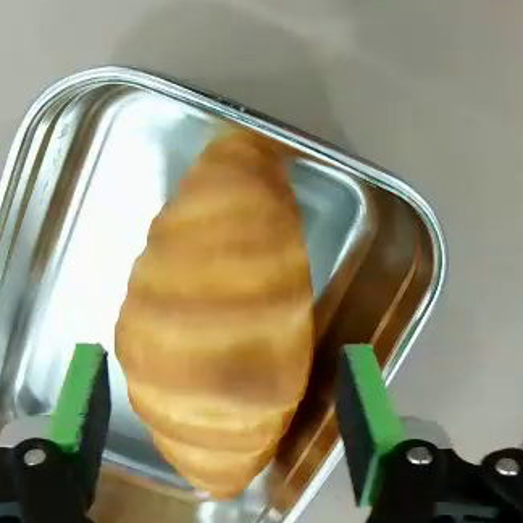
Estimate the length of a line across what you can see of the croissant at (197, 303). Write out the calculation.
Real span ~ 6.4 cm
Edge pixels: (127, 283), (313, 338)
Apparent span = sqrt((313 - 127)**2 + (338 - 283)**2) = 194 px
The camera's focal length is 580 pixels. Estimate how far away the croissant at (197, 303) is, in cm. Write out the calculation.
Depth = focal length * real span / apparent span = 580 * 6.4 / 194 = 19.1 cm
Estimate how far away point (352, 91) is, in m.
0.199
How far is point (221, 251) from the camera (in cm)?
17.8
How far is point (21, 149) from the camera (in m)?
0.150
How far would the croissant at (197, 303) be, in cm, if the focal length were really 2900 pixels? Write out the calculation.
Depth = focal length * real span / apparent span = 2900 * 6.4 / 194 = 95.7 cm
